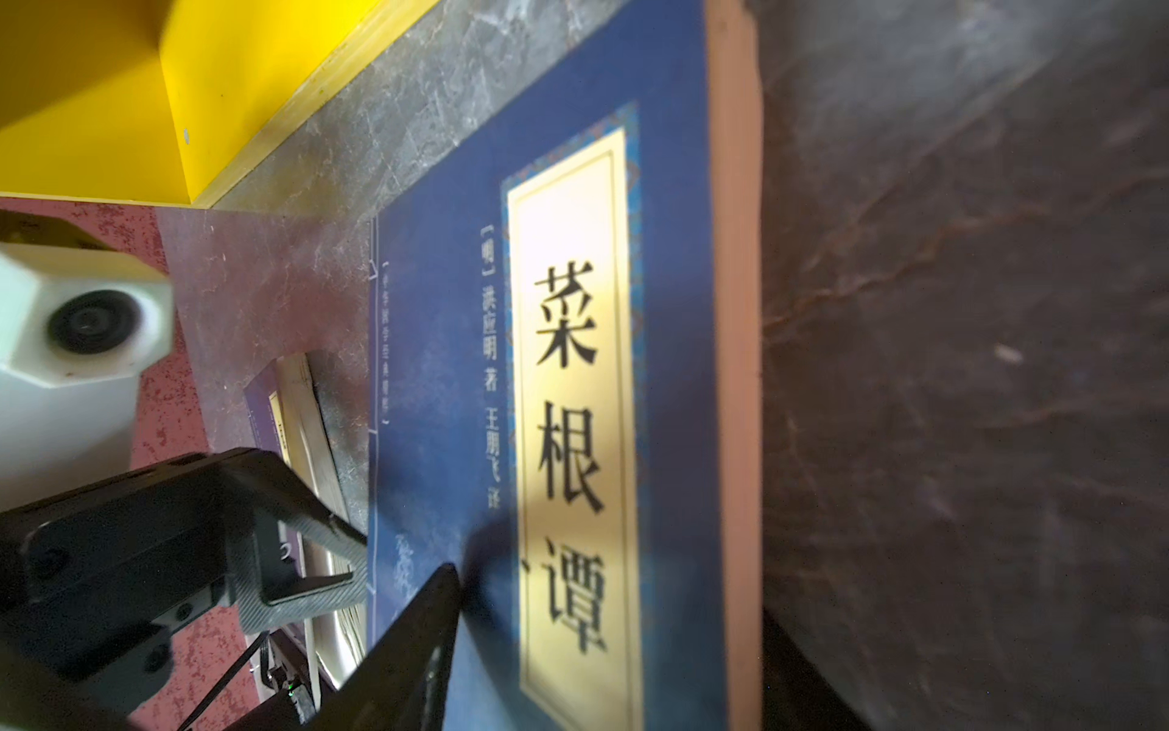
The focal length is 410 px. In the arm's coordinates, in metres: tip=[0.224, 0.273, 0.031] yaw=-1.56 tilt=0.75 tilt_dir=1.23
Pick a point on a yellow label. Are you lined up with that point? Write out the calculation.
Yellow label: pixel (566, 206)
Where the gripper would land if lowered straight down: (573, 589)
Offset right in the picture ~ 0.005 m
Offset up in the picture ~ 0.078 m
Picture right, in the arm's axes = (cos(yaw), sin(yaw)) = (cos(-1.56), sin(-1.56)) = (0.011, -1.000)
Picture up, in the arm's axes = (-sin(yaw), cos(yaw)) = (1.000, 0.011)
Move = offset right * picture right + offset up * picture up = 0.005 * (0.011, -1.000) + 0.078 * (1.000, 0.011) = (0.078, -0.004) m
Goal = tip + move = (0.224, 0.273) + (0.078, -0.004) = (0.302, 0.269) m
Length of the move = sqrt(0.078**2 + (-0.004)**2) = 0.078 m
Lined up (within 0.02 m)? 0.078 >= 0.02, so no
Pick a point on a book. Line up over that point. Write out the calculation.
Book: pixel (566, 458)
Where the gripper would land if lowered straight down: (573, 589)
Offset right in the picture ~ 0.010 m
Offset up in the picture ~ 0.040 m
Picture right, in the arm's axes = (cos(yaw), sin(yaw)) = (cos(-1.56), sin(-1.56)) = (0.011, -1.000)
Picture up, in the arm's axes = (-sin(yaw), cos(yaw)) = (1.000, 0.011)
Move = offset right * picture right + offset up * picture up = 0.010 * (0.011, -1.000) + 0.040 * (1.000, 0.011) = (0.040, -0.010) m
Goal = tip + move = (0.224, 0.273) + (0.040, -0.010) = (0.264, 0.263) m
Length of the move = sqrt(0.040**2 + (-0.010)**2) = 0.041 m
Lined up before the move (within 0.02 m)? 0.041 >= 0.02, so no
